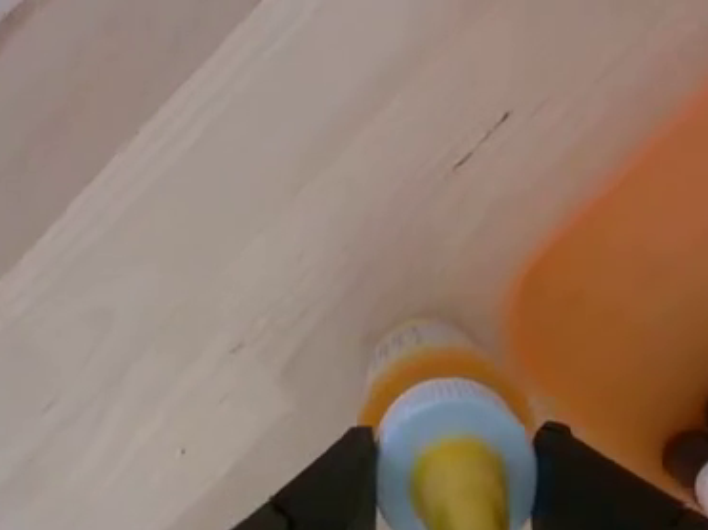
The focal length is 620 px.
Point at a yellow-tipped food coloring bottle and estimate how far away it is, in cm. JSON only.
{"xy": [453, 458], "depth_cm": 8.7}
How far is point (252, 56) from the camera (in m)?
0.177
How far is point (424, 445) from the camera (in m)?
0.090
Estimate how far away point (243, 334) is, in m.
0.189
